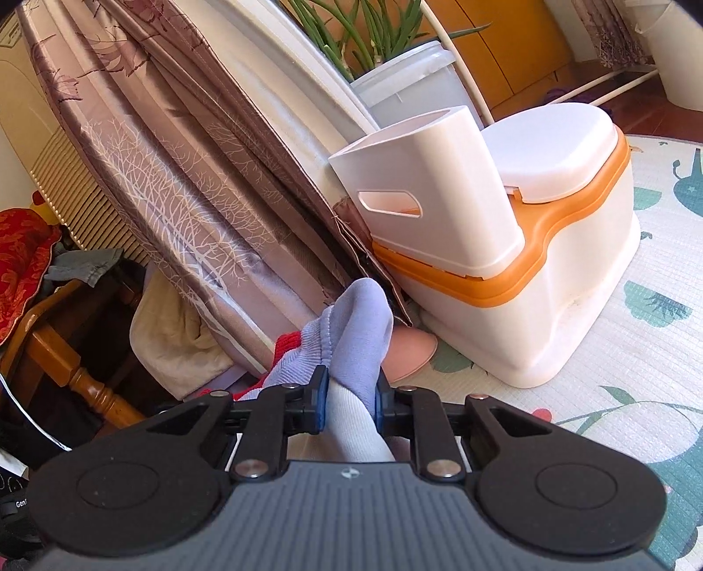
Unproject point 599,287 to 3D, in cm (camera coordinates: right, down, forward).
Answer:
(34.1, -1.2, 34.6)

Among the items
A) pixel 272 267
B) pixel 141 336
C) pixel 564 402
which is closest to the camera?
pixel 564 402

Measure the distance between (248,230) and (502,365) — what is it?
345mm

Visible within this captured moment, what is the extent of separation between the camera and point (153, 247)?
0.331 meters

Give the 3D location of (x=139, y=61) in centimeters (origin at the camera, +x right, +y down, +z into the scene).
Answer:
(-28.4, -32.1, 29.1)

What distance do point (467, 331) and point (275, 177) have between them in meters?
0.297

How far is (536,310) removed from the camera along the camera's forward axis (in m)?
0.291

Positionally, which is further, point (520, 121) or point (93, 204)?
point (93, 204)

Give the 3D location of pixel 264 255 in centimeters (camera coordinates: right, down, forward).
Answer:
(-10.0, -4.9, 38.5)

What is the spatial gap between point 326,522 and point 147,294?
0.577 metres

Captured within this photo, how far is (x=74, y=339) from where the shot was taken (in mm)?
386

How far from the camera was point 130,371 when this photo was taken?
0.697 metres

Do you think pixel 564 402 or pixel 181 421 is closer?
pixel 181 421

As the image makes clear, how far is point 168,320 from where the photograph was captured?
0.471 meters

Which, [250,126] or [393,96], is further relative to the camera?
[393,96]

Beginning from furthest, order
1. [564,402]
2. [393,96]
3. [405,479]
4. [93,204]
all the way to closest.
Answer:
1. [93,204]
2. [393,96]
3. [564,402]
4. [405,479]

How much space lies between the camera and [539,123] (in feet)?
1.260

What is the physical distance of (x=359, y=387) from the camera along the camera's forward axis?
0.108 metres

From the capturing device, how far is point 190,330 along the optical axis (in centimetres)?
45.1

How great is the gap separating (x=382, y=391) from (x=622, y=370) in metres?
0.337

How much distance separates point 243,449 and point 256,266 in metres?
0.336

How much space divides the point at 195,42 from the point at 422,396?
0.374 meters

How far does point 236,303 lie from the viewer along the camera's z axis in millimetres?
367
